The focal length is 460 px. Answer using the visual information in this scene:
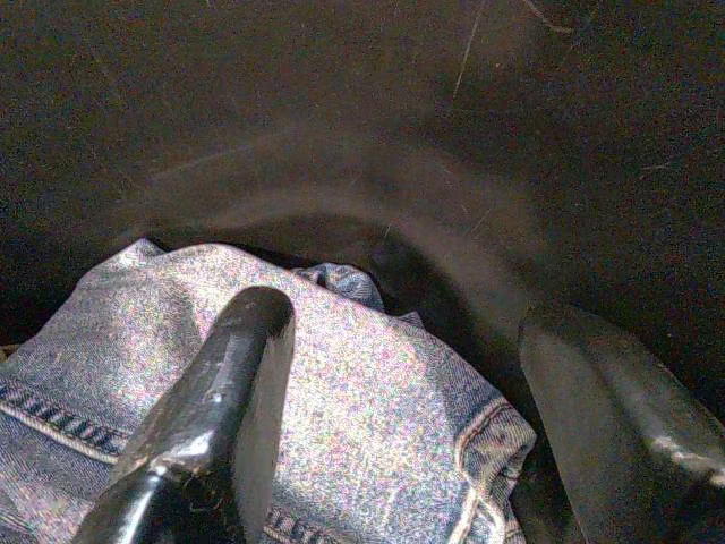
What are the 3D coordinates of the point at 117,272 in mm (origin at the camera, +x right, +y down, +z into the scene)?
(-117, 2, 219)

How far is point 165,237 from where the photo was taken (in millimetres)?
218

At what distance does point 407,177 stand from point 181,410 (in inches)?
4.10

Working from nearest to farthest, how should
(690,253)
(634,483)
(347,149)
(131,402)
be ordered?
(634,483) < (690,253) < (347,149) < (131,402)

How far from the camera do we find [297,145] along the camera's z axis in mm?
157

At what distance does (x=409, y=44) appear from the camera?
10.4 centimetres

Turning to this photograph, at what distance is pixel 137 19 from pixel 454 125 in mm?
89

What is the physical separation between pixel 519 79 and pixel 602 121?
0.02 metres

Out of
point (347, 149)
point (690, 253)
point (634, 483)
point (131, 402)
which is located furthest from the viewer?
point (131, 402)

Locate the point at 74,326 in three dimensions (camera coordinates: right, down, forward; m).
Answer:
(-0.132, 0.027, 0.211)

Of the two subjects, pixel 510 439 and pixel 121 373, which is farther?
pixel 121 373

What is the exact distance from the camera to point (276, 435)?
8.1cm

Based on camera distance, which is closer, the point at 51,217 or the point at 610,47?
the point at 610,47

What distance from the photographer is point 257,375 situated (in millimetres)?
68

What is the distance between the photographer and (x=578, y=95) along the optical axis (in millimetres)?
91

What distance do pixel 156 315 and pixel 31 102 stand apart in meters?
0.09

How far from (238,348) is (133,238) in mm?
175

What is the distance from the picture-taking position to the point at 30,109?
0.15m

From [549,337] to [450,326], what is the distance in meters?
0.09

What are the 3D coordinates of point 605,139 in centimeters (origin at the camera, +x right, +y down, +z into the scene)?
(4.9, -2.6, 9.4)

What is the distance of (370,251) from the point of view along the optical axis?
0.19m

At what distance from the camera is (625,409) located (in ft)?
0.22

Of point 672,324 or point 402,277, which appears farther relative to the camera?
point 402,277
